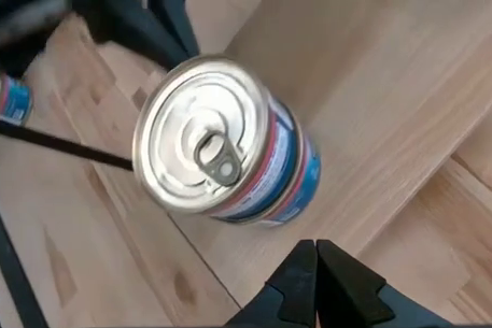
the silver lid located at (200, 129) depth - 0.186 m
width of the silver lid located at (200, 129) - 0.082 m
